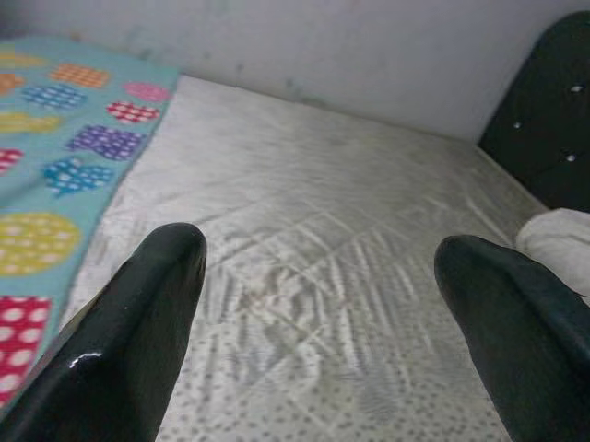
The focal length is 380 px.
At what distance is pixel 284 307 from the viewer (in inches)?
22.65

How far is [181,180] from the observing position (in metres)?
0.775

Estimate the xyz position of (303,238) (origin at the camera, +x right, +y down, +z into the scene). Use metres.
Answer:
(0.010, 0.035, 0.728)

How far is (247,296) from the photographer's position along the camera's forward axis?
1.878 ft

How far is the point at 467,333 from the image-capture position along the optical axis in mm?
90

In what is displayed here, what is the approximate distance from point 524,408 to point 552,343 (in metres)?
0.016

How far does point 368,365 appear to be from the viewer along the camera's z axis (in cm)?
52.9

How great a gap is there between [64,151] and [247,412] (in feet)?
2.020

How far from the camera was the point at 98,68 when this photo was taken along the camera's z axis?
1.091 metres

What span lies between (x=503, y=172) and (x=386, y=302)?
1.014 metres

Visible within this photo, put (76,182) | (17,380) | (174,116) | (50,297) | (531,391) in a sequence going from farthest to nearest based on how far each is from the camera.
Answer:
(174,116)
(76,182)
(50,297)
(17,380)
(531,391)

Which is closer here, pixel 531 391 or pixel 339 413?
pixel 531 391

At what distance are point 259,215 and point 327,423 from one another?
40.9cm

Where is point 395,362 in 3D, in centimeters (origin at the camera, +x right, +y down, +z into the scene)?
(14.0, 20.8, 54.4)

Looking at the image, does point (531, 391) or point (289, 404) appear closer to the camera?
point (531, 391)

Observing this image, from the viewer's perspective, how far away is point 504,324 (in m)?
0.075

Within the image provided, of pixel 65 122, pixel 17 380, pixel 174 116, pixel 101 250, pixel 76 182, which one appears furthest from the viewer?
pixel 174 116

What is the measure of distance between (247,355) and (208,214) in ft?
1.008

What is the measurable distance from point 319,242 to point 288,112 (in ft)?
2.245

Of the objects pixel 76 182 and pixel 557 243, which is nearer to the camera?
pixel 76 182

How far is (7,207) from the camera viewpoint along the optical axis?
0.576m

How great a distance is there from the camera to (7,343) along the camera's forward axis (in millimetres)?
420

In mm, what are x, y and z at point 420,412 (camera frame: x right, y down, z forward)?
(160, 254, 490)
